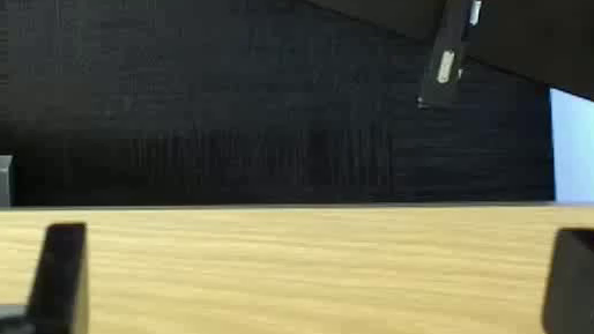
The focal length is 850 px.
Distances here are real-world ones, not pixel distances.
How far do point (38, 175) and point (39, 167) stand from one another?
0.01 metres

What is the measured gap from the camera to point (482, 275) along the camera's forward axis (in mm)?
556

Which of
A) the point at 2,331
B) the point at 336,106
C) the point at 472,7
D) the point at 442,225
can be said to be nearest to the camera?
the point at 2,331

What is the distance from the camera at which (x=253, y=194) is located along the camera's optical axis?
4.554 feet

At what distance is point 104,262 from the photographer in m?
0.57

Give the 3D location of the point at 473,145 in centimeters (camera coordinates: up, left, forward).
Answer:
(3.4, -26.4, 135.7)

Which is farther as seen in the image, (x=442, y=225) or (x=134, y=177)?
(x=134, y=177)

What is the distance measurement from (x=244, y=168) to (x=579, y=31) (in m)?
0.89

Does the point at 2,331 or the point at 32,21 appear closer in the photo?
the point at 2,331

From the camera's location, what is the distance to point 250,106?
137.5 cm

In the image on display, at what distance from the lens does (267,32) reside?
1.36m

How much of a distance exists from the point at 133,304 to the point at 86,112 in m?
0.88

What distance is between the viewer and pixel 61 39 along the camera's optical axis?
138.8 centimetres

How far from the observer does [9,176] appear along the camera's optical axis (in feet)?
4.54

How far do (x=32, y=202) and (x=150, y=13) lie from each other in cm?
38.3

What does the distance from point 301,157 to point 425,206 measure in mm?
824

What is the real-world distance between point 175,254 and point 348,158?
82.6 cm

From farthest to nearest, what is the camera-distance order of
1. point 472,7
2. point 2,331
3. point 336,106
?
point 336,106
point 472,7
point 2,331

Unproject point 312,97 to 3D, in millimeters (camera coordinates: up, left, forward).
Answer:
(111, -22, 1367)

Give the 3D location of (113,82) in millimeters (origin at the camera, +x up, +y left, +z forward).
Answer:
(141, 306, 1388)

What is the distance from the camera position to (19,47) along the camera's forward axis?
4.575 ft

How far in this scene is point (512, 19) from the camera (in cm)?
54.0
